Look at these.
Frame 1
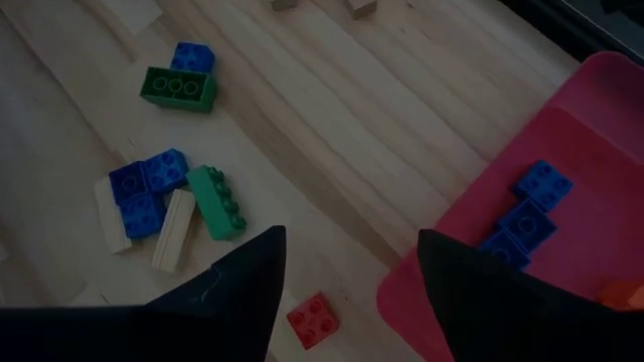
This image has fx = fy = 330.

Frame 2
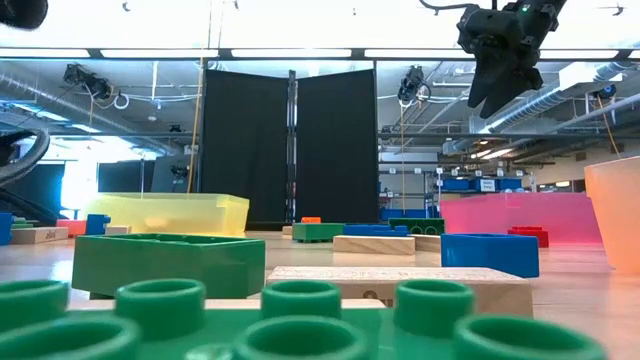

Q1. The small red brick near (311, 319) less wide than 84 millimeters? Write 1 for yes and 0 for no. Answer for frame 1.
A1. 1

